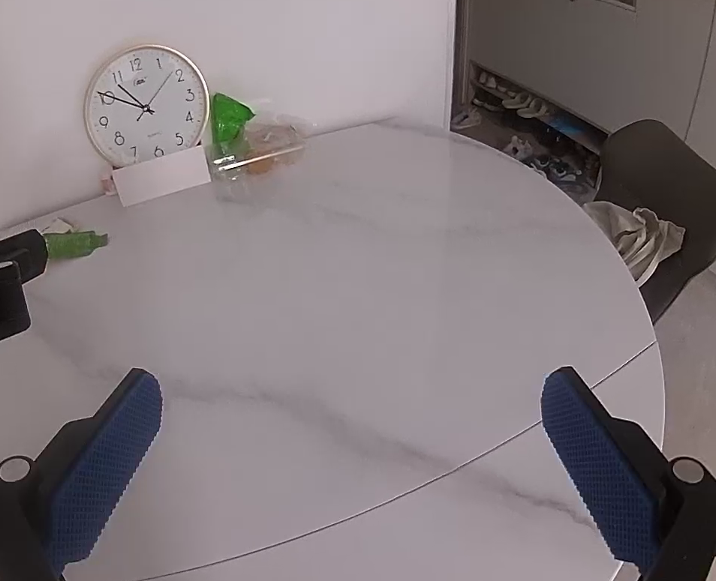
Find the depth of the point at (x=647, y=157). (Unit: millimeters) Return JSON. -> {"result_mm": 887}
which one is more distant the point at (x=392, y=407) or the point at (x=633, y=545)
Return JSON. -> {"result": "point at (x=392, y=407)"}
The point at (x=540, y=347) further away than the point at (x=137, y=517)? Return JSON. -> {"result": true}
